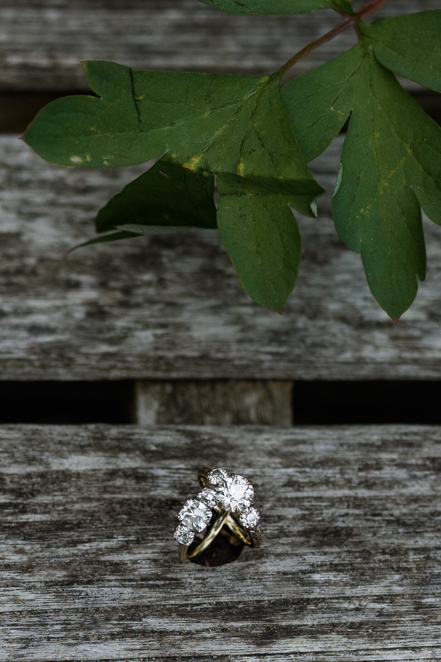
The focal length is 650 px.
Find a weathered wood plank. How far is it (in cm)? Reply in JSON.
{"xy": [215, 402], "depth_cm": 20.1}
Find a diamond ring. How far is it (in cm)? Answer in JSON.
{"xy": [226, 510], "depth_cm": 17.2}
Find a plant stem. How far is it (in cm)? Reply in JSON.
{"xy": [317, 43], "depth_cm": 15.6}
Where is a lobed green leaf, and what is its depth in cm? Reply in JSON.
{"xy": [193, 157], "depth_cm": 15.6}
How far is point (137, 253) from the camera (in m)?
0.205
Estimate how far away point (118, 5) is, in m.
0.231
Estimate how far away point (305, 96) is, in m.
0.159
